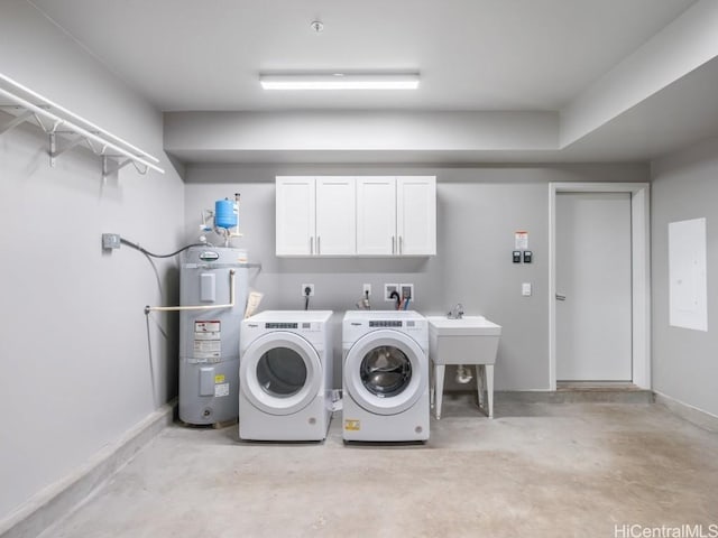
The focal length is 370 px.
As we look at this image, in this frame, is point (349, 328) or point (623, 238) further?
point (623, 238)

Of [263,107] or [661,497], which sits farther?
[263,107]

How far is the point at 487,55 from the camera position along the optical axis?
230 centimetres

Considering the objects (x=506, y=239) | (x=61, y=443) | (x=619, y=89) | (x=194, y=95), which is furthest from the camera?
(x=506, y=239)

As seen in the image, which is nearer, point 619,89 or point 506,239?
point 619,89

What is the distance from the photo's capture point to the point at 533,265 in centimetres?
355

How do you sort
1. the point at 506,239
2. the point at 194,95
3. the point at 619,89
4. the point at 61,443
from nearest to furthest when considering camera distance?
1. the point at 61,443
2. the point at 619,89
3. the point at 194,95
4. the point at 506,239

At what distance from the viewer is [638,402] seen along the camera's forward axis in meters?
3.40

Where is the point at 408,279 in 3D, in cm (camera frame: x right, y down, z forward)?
(48, 10, 354)

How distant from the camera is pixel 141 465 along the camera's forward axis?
2.40 m

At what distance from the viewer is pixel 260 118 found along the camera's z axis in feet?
10.2

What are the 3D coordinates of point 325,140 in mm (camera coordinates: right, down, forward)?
(-280, -1087, 3102)

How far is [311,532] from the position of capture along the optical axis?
1.79 m

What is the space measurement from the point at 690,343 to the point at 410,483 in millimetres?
2689

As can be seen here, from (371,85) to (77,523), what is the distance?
3089mm

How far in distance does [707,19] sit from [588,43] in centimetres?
52

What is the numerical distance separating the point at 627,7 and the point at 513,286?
7.39 ft

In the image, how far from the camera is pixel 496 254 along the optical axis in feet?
11.6

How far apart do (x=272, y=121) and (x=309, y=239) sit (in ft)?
3.42

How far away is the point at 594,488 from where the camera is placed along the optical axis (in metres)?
2.14

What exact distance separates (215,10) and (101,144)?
38.0 inches

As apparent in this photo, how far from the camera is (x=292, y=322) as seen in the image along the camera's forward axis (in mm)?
2684

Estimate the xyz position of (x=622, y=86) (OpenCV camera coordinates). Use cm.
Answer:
(172, -119, 240)
